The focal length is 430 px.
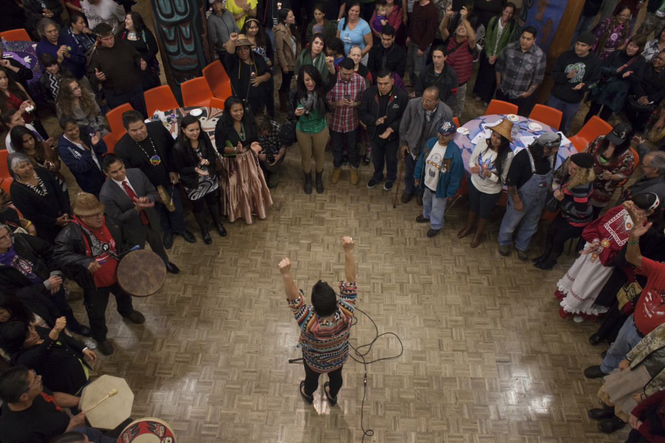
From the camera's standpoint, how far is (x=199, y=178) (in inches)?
195

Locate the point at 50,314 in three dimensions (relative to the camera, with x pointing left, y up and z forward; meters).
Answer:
(2.43, -0.80, 3.73)

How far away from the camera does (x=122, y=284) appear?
12.4 ft

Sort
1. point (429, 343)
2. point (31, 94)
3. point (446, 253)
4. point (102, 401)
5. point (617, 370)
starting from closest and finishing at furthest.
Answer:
1. point (102, 401)
2. point (617, 370)
3. point (429, 343)
4. point (446, 253)
5. point (31, 94)

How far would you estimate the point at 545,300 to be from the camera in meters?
4.86

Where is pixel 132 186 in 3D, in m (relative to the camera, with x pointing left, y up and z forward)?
(1.93, 0.34, 4.20)

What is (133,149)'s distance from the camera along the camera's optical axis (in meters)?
4.46

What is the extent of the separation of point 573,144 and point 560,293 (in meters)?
2.18

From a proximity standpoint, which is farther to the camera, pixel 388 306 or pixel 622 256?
pixel 388 306

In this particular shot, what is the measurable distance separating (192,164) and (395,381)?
3.12 meters

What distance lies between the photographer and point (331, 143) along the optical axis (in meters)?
6.83

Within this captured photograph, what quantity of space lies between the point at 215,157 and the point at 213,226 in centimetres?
112

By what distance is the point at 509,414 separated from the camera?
3.95 meters

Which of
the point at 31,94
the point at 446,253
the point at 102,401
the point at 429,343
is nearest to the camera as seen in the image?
the point at 102,401

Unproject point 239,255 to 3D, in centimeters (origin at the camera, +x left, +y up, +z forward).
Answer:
(114, -42, 532)

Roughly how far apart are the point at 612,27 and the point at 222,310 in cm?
703

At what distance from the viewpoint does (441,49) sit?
5750mm

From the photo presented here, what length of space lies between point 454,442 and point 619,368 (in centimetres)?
150

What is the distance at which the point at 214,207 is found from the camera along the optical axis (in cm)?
537

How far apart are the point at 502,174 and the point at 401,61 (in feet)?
8.69

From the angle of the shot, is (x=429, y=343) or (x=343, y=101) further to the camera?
(x=343, y=101)

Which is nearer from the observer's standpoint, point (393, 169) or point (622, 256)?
point (622, 256)

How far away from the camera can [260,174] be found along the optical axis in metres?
5.51
